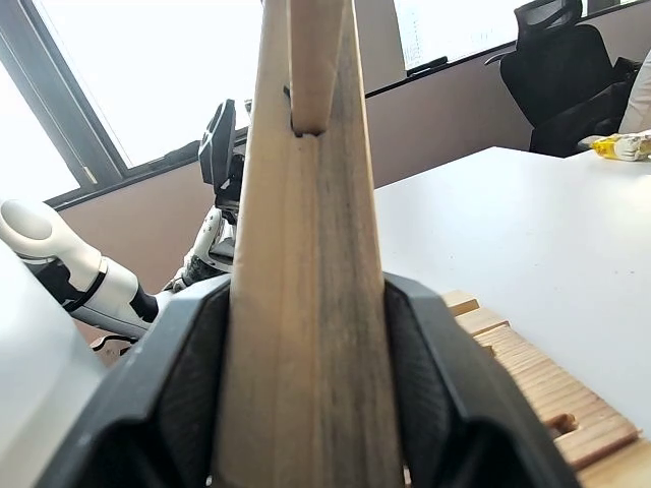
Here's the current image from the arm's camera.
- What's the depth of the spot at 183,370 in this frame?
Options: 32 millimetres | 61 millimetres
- 61 millimetres
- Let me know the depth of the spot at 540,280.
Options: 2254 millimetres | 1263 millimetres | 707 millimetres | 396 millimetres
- 396 millimetres
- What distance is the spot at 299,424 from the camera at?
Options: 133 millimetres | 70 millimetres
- 70 millimetres
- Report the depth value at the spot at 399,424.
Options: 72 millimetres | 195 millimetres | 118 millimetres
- 72 millimetres
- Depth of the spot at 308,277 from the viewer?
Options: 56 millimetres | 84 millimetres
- 84 millimetres
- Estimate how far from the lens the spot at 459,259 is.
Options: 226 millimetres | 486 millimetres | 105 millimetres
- 486 millimetres
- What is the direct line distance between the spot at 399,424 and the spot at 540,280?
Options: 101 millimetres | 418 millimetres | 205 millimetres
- 418 millimetres
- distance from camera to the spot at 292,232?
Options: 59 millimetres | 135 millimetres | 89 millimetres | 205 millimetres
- 89 millimetres
